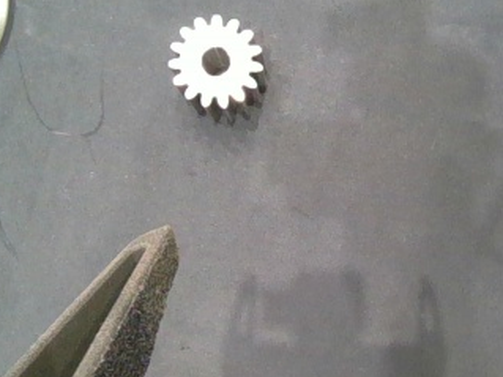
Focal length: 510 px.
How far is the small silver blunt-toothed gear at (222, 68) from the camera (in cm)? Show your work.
True size ≈ 4.9 cm
Opposite edges: (193, 28), (247, 104)
Size in pixels = √((247 - 193)² + (104 - 28)²) = 93 px
Distance = focal length × true size / size in pixels = 510 × 4.9 / 93 = 26.9 cm
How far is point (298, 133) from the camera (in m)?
0.304
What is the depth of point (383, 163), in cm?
30.6
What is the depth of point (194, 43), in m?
0.270
